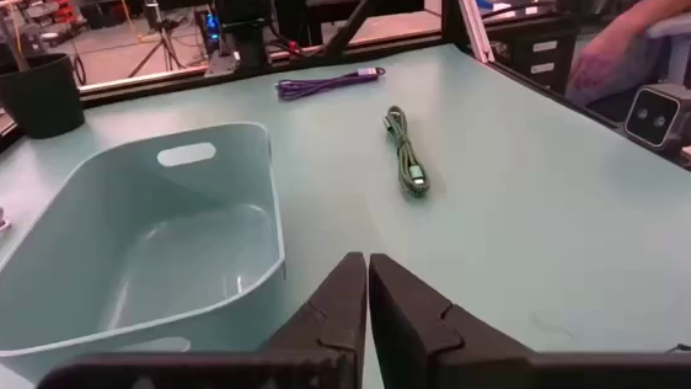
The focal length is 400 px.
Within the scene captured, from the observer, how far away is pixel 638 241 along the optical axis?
31.5 cm

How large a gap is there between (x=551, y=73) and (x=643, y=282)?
0.77 metres

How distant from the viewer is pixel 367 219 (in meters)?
0.37

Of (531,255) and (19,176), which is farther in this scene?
(19,176)

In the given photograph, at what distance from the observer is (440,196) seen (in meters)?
0.39

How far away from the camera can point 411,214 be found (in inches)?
14.63

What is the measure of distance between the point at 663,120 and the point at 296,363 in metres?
0.51

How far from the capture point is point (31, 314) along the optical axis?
0.711 ft

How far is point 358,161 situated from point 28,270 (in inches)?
12.55

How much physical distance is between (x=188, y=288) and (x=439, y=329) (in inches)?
11.56

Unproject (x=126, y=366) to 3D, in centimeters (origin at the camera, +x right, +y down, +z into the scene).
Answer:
(-1.9, 1.5, 3.3)

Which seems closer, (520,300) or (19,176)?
(520,300)

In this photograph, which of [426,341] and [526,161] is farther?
[526,161]

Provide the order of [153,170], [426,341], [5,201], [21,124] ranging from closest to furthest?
1. [426,341]
2. [153,170]
3. [5,201]
4. [21,124]

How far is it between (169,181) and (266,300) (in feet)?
0.71

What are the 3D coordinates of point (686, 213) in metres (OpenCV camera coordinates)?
(0.282, 0.016, 0.335)

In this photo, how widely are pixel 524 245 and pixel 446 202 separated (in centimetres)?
8.1

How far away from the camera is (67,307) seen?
248mm

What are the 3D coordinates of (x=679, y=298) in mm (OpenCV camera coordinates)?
(223, 69, 270)

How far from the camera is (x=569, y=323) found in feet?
0.86

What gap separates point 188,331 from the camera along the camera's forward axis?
17.9 cm

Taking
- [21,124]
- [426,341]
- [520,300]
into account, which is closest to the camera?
[426,341]

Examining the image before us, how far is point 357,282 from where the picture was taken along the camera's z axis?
84 mm
